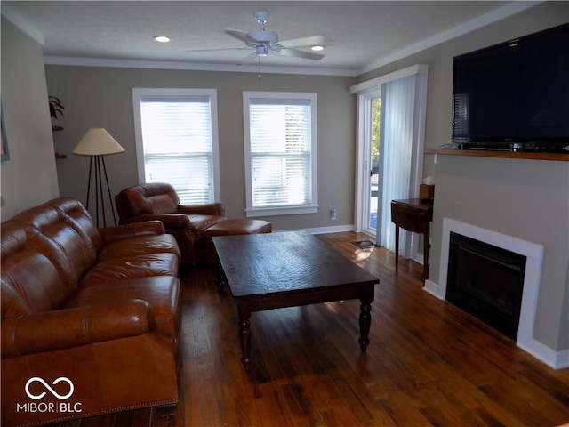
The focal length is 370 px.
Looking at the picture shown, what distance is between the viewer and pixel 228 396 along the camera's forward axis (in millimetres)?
2014

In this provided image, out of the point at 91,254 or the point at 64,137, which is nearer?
the point at 91,254

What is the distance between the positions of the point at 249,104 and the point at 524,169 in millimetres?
3538

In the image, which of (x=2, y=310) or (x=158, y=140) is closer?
(x=2, y=310)

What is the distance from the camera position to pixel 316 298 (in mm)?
2238

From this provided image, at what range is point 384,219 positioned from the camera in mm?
4840

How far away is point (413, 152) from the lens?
4.12 m

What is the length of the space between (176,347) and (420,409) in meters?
1.31

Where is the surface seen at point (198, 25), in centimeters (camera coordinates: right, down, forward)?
(-74, -162, 318)

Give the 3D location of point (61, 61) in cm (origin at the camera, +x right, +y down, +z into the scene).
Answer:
(-262, -178, 433)

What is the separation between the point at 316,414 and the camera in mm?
1874

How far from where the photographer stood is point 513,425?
5.88 ft

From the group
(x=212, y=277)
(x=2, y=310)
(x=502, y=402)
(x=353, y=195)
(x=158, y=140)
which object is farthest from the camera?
(x=353, y=195)

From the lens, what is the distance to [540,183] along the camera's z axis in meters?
2.30

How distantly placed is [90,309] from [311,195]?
414cm

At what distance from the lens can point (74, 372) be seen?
1666 millimetres

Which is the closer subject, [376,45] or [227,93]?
[376,45]

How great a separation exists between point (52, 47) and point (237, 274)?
3.35 m

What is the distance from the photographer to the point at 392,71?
447 centimetres

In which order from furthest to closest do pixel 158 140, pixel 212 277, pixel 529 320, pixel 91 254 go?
1. pixel 158 140
2. pixel 212 277
3. pixel 91 254
4. pixel 529 320

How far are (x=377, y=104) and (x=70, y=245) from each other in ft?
14.0

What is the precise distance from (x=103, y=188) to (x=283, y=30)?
9.78 ft

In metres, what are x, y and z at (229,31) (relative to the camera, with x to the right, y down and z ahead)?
(-0.38, -1.27, 2.56)
